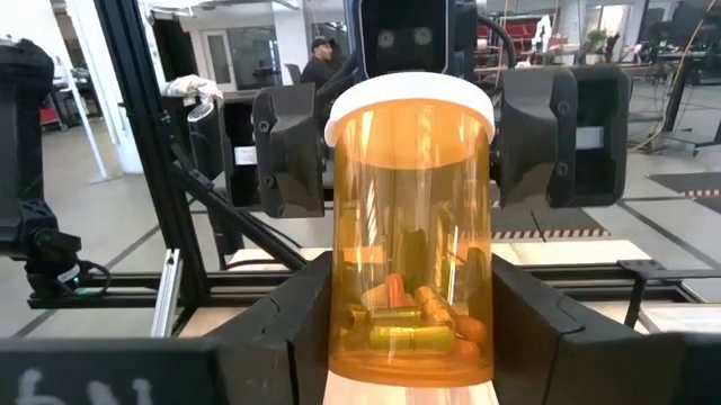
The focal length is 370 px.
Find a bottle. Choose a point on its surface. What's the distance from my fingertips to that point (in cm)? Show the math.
Where the fingertips would meet: pixel (400, 266), depth ≈ 10.9 cm
Bottle: pixel (411, 127), depth ≈ 8.9 cm
Forward = object depth − fingertip depth = 8.9 − 10.9 = -2.0 cm
Right of the fingertips ≈ 0.1 cm
Down from the fingertips ≈ -3.7 cm
Straight-line distance = √(forward² + right² + down²) = √((-2.0)² + 0.1² + (-3.7)²) = 4.2 cm
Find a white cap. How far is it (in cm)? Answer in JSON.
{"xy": [409, 84], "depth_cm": 9.0}
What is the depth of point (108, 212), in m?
3.08
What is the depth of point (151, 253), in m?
2.39
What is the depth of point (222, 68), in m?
4.32
